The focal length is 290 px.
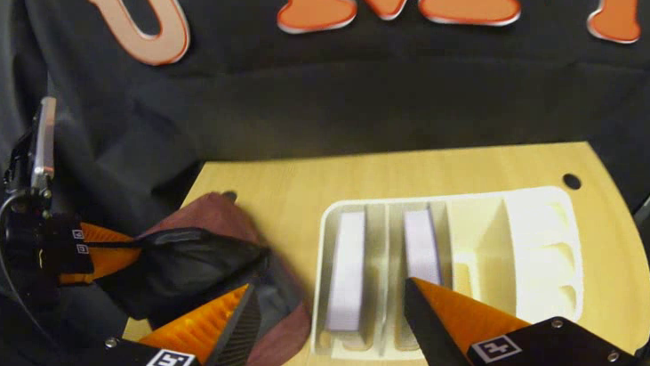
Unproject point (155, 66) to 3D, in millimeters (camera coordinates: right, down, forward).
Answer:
(-352, -267, 465)

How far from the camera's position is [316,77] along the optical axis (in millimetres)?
470

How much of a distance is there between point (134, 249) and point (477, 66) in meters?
0.587

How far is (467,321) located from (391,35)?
1.381 feet

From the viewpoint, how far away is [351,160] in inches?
26.89

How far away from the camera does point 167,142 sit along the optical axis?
27.44 inches

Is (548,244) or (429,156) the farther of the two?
(429,156)

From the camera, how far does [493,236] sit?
0.377m

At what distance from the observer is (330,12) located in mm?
344

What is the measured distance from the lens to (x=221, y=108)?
570 millimetres

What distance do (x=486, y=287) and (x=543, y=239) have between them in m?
0.142

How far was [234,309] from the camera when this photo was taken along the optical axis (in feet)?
0.398

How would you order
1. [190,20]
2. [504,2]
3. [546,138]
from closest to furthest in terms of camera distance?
1. [504,2]
2. [190,20]
3. [546,138]

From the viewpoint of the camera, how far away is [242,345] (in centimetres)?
10.7

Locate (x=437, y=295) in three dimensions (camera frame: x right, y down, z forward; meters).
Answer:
(0.056, 0.064, 0.123)

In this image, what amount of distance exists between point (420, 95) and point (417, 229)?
12.15 inches

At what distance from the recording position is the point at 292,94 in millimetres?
518

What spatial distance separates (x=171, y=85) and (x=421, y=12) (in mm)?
518

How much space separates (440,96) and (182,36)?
1.604ft

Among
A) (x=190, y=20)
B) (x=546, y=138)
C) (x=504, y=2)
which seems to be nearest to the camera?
(x=504, y=2)

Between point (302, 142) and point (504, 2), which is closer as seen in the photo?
point (504, 2)

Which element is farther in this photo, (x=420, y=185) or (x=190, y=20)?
(x=420, y=185)

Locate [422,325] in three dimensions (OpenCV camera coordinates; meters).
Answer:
(0.046, 0.077, 0.114)
